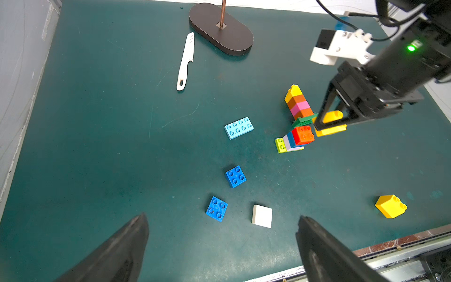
the white brick @ (262, 216) horizontal offset from tool tip (cm; positive means right): +7.4
distance, fingertips to the light-blue long brick @ (239, 127) (cm): 28.4
claw tip to the loose yellow brick @ (390, 206) distance (cm): 43.4
Euclidean distance to the blue brick @ (217, 209) from fingertips (cm): 21.4
